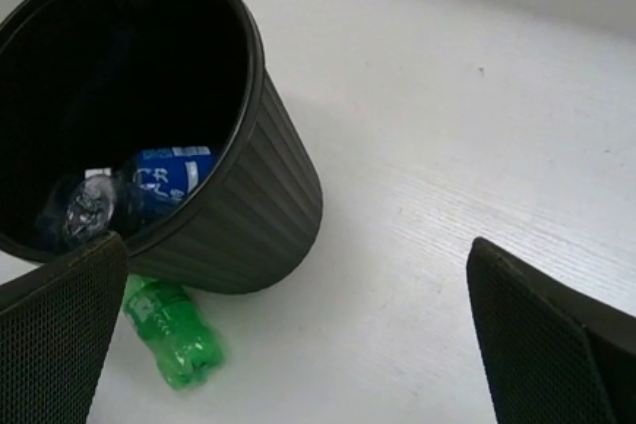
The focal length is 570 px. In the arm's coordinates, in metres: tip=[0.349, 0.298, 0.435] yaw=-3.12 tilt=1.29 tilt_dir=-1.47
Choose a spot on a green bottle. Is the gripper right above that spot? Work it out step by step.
Green bottle: at (164, 318)
Where the gripper would land: (434, 374)
Offset right in the picture ≈ -0.250 m
Offset up in the picture ≈ 0.050 m
Picture right, in the arm's axes = (cos(yaw), sin(yaw)) = (cos(-3.12), sin(-3.12)) = (-1.000, -0.022)
Picture up, in the arm's axes = (-sin(yaw), cos(yaw)) = (0.022, -1.000)
Move = offset right · picture right + offset up · picture up = -0.250 · (-1.000, -0.022) + 0.050 · (0.022, -1.000) = (0.251, -0.045) m
New position = tip + move = (0.349, 0.298) + (0.251, -0.045) = (0.600, 0.253) m
Distance to move = √(0.251² + (-0.045)²) = 0.255 m
Lined up (within 0.02 m)? 0.255 ≥ 0.02, so no
